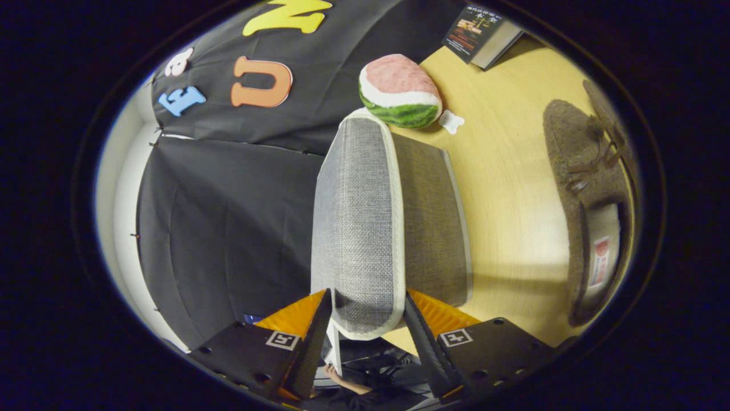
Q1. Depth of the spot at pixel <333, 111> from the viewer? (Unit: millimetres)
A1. 704 mm

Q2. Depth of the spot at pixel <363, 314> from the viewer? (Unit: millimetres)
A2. 118 mm

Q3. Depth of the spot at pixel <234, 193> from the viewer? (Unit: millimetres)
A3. 840 mm

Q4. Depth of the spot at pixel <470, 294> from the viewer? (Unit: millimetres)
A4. 208 mm

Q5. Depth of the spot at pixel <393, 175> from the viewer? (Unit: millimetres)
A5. 155 mm

